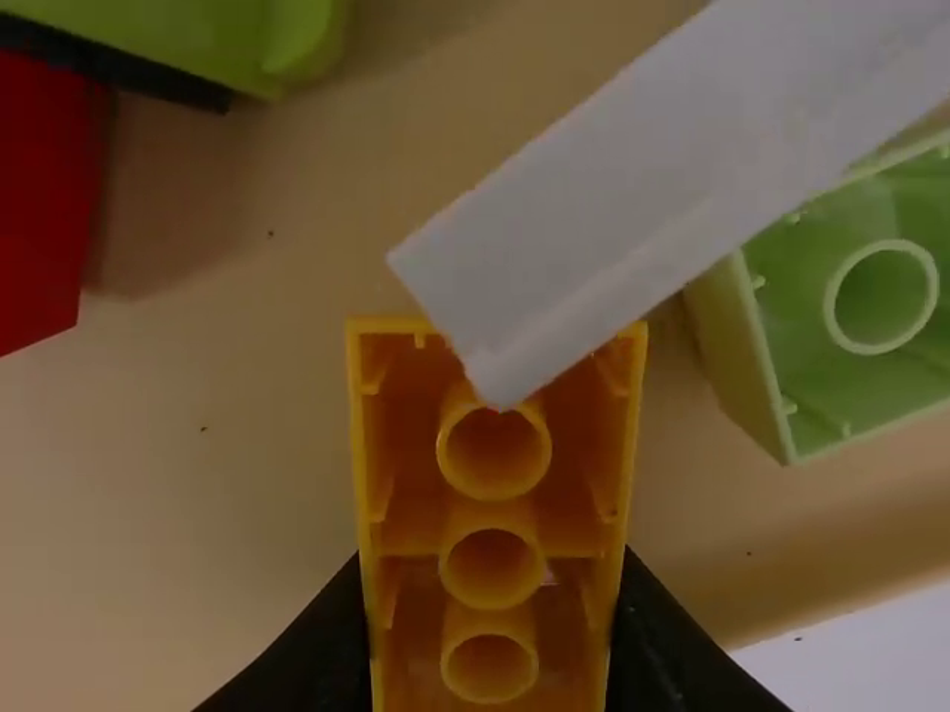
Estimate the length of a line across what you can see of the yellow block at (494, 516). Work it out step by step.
True size ≈ 3.2 cm
Edges: (358, 513), (627, 519)
Size in pixels = √((627 - 358)² + (519 - 513)²) = 269 px
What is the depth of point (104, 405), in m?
0.088
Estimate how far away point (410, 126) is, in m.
0.079
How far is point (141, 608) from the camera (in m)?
0.099
